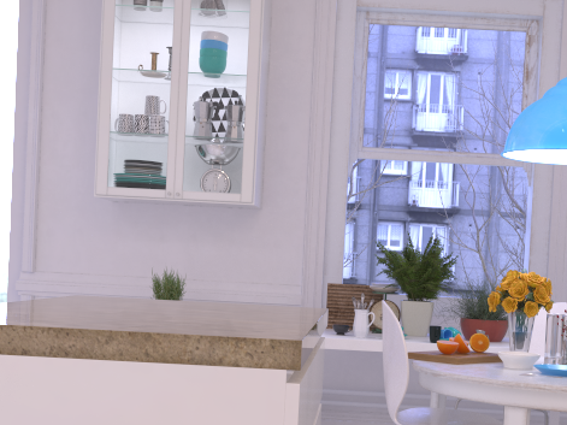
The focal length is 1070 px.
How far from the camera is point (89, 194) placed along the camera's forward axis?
5.97 metres

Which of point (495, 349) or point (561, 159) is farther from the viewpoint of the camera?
point (495, 349)

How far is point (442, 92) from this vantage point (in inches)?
236

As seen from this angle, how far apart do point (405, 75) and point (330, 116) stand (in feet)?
1.65

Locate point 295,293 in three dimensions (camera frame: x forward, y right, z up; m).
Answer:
(5.85, 0.07, -0.44)

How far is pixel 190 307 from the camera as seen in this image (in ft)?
7.99

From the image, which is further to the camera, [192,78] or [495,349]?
[192,78]

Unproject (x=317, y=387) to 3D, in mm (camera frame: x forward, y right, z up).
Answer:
(2257, 72, -372)

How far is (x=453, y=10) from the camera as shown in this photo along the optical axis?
5900 mm

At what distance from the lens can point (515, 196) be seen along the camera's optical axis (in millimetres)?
9095

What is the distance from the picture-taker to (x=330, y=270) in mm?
5884

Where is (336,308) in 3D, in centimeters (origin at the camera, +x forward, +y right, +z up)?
(553, 28, -50)

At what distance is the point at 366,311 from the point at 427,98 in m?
1.57

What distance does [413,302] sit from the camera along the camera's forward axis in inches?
205

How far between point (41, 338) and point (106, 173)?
4.00 metres

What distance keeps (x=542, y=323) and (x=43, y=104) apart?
3022 mm

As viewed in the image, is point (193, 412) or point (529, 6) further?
point (529, 6)

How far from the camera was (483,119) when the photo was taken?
235 inches

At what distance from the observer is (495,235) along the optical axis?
909 cm

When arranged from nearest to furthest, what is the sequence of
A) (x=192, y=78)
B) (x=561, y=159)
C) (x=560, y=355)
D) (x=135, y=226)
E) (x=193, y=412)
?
(x=193, y=412), (x=560, y=355), (x=561, y=159), (x=192, y=78), (x=135, y=226)

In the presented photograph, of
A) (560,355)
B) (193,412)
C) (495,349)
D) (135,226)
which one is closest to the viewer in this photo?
(193,412)

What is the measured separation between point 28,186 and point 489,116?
2.57m

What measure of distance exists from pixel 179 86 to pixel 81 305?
3361mm
